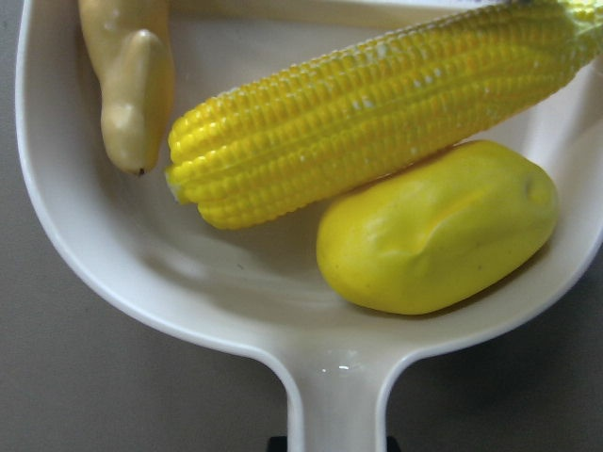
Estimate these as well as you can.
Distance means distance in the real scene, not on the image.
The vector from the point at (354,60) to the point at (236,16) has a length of 79 mm.
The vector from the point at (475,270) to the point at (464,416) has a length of 84 mm.
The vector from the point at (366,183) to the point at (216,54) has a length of 95 mm.
